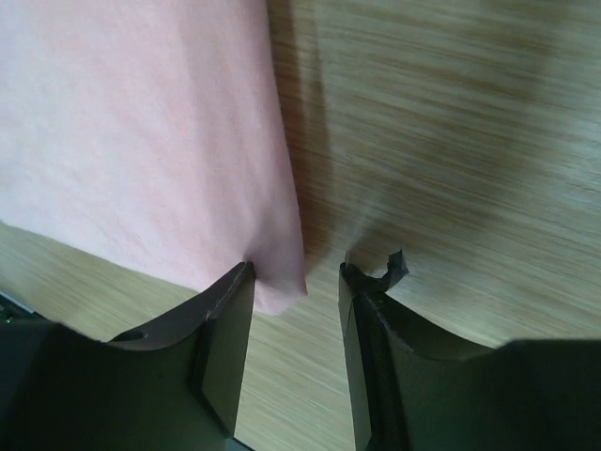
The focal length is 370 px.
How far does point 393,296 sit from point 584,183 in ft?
0.250

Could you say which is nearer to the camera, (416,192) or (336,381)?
(416,192)

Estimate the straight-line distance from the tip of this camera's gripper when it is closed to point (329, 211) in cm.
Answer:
2.9

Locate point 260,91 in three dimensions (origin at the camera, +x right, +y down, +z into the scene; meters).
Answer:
(-0.012, -0.040, 0.110)

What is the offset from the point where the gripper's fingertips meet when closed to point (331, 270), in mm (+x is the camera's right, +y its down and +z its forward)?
(15, 1, 7)

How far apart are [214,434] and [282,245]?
0.222 ft

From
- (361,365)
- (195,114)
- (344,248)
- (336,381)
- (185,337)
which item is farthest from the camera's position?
(336,381)

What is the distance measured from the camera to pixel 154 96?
12.5 centimetres

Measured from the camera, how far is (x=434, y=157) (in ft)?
0.351

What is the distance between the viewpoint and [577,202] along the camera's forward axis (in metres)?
0.096

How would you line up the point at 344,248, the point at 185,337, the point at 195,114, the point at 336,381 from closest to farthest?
the point at 185,337 → the point at 195,114 → the point at 344,248 → the point at 336,381

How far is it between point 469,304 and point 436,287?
1.3 cm

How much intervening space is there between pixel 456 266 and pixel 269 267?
0.069 meters

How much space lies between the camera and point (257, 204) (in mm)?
133

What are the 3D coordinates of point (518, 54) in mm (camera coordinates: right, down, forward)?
(50, -39, 84)

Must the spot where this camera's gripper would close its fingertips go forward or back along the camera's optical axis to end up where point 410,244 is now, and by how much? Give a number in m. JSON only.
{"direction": "back", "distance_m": 0.020}

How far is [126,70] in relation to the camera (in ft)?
0.407

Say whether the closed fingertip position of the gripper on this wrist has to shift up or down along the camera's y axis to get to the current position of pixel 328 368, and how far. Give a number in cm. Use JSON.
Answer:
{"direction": "down", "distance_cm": 6.3}

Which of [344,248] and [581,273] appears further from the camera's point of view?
[344,248]

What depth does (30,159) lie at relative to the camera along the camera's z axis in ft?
0.593

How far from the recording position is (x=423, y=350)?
0.063m

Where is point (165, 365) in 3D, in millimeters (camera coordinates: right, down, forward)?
(-21, 21, 55)

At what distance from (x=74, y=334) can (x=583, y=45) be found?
0.345 feet

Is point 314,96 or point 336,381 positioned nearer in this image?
point 314,96

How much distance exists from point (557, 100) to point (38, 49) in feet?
0.557

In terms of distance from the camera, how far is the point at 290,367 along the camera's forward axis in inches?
8.93

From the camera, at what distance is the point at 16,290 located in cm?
43.7
